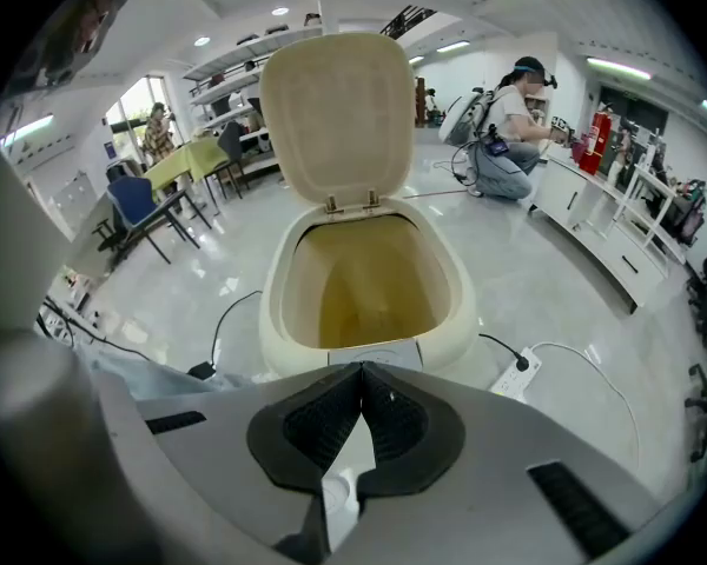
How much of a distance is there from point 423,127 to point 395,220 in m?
3.78

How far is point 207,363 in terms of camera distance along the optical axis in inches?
20.88

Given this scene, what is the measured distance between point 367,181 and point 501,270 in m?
0.72

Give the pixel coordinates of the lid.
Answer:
[336,113]

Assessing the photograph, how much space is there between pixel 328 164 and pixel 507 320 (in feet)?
2.25

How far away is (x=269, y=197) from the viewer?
5.084 ft

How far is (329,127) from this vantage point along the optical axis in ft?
0.63

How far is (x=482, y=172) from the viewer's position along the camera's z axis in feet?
2.93

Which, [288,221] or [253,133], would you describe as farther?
[253,133]

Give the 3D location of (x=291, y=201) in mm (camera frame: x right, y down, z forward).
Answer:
(-513, -662, 1358)

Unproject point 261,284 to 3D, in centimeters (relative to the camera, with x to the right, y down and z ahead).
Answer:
(-42.0, 0.9, 76.3)

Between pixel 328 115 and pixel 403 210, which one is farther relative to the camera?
pixel 403 210

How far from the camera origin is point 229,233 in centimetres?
118.2

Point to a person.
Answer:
(507, 120)

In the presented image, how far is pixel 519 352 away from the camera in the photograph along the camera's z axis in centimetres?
40.8

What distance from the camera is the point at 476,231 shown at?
80.9 centimetres

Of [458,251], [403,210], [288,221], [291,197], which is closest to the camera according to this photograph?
[403,210]

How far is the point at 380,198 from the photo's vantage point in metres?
0.28

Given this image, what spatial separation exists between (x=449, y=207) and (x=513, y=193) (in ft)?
1.55

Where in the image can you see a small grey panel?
(377,356)
